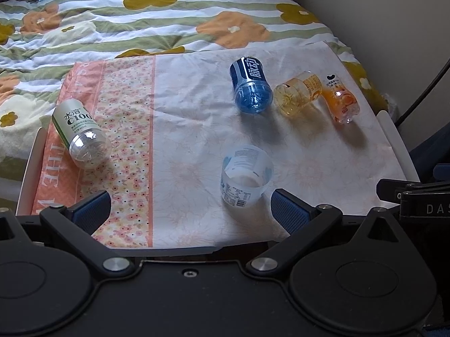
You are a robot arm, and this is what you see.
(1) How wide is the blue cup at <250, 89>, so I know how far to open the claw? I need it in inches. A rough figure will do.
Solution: 2 inches.
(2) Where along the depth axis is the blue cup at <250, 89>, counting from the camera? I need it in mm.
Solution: 388 millimetres.
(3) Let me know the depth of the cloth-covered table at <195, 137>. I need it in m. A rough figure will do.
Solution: 0.40 metres.
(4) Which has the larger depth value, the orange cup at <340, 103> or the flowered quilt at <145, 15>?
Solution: The flowered quilt.
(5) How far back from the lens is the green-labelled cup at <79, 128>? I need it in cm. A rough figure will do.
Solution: 33 centimetres.
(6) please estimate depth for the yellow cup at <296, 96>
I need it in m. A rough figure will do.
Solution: 0.38 metres.
